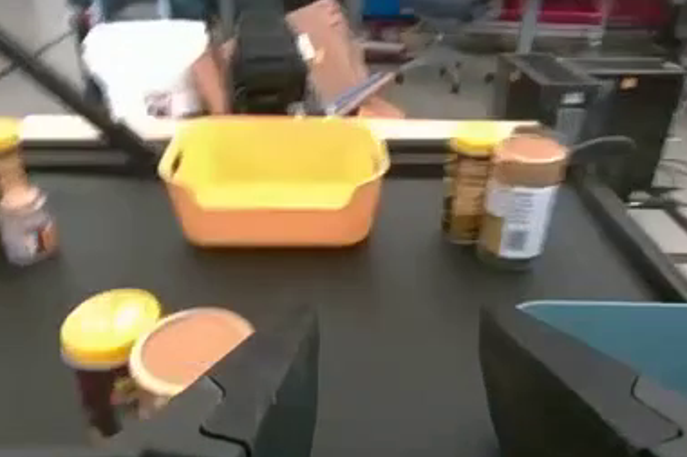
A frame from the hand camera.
Question: If a tool must reach the wider tan-topped jar seen at x=528, y=163 from the side not facing the yellow-lidded jar seen at x=114, y=317, is that right or left, from the camera's view?
Answer: right

Question: Trading the positions of the wider tan-topped jar seen at x=528, y=163 and the yellow-lidded jar seen at x=114, y=317, which of them, the yellow-lidded jar seen at x=114, y=317 or the wider tan-topped jar seen at x=528, y=163, moves to the left?
Answer: the wider tan-topped jar

Question: Pushing a blind up over this picture from the bottom, which disappears first: the wider tan-topped jar seen at x=528, y=163 or the yellow-lidded jar seen at x=114, y=317?
Answer: the yellow-lidded jar

